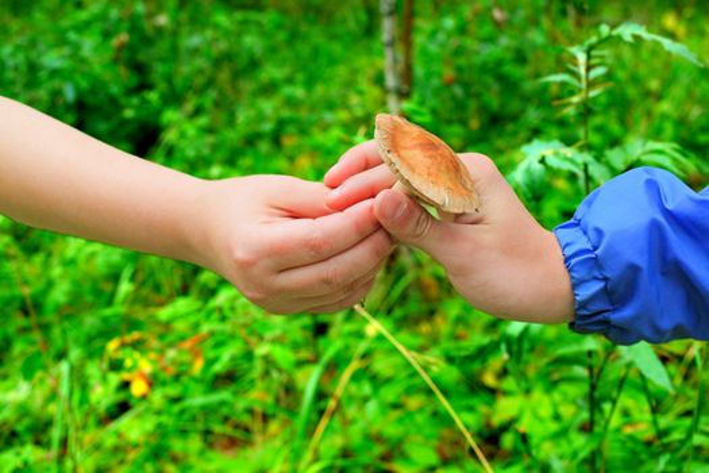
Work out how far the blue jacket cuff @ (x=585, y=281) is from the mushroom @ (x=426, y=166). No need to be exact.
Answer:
0.10 m.
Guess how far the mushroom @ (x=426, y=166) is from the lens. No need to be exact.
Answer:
0.47 m.
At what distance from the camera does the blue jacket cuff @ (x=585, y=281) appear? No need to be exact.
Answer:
0.49 m.
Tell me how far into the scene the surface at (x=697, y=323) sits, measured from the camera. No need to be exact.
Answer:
0.49 m.
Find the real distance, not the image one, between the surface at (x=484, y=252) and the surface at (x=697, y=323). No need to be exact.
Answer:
0.12 m.
